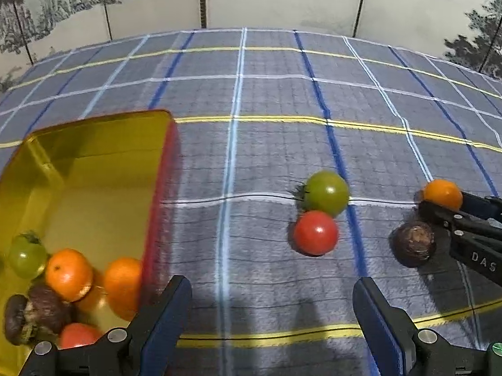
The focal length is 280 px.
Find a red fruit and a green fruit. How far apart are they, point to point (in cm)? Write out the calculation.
Red fruit: pixel (315, 234), depth ≈ 18.4 cm
Green fruit: pixel (326, 189), depth ≈ 19.8 cm
Gap in the image plane ≈ 3.3 cm
Depth gap = 19.8 − 18.4 = 1.4 cm
Straight-line distance = √(gap in the image plane² + depth gap²) = √(3.3² + 1.4²) = 3.6 cm
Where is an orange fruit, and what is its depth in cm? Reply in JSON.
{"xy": [68, 272], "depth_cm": 14.7}
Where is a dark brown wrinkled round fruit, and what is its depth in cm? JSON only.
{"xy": [413, 244], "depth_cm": 18.8}
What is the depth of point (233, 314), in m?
0.17
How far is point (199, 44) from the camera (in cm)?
42.1
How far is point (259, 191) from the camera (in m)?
0.23
